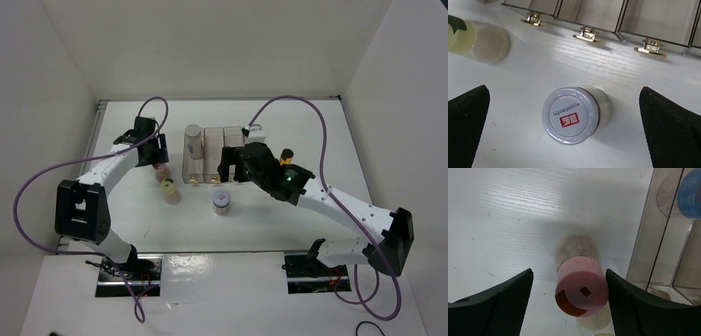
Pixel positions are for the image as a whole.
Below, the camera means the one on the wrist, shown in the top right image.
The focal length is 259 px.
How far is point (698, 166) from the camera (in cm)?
7.7
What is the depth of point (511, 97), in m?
0.403
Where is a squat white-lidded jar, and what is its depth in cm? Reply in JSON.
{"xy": [570, 115], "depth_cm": 27.3}
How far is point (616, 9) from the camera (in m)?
0.365
